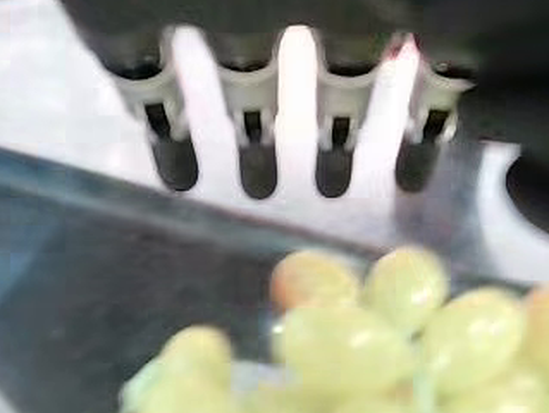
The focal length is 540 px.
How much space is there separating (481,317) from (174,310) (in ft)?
0.565

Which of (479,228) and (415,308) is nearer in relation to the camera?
(415,308)

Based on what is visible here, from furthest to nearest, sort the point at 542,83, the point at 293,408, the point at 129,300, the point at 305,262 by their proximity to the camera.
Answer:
the point at 129,300 → the point at 305,262 → the point at 293,408 → the point at 542,83

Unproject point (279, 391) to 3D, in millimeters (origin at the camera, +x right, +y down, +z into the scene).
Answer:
(1, 43, 119)

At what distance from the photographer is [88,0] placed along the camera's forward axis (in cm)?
7.9

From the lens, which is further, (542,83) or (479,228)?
(479,228)

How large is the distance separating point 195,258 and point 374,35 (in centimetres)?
21.0

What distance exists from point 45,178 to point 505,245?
245 millimetres

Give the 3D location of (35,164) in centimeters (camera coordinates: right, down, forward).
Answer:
(-12.5, -2.0, 30.0)

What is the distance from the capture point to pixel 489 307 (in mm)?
122

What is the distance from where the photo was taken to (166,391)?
118mm

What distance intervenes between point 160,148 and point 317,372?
2.63 inches

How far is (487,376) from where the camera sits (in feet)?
0.388

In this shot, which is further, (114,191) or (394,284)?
(114,191)

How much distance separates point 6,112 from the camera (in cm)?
32.9

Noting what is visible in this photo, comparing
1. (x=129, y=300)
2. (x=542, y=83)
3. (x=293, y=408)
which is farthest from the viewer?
(x=129, y=300)

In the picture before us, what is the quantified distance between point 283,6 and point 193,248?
217 mm

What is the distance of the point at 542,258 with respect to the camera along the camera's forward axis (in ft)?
0.908

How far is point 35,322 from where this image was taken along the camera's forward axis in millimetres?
227

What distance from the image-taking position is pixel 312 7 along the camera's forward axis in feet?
0.249

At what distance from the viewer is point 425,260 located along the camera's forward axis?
134mm

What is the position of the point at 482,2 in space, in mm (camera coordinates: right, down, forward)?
(19, -18, 53)

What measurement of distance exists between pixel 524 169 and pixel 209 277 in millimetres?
224
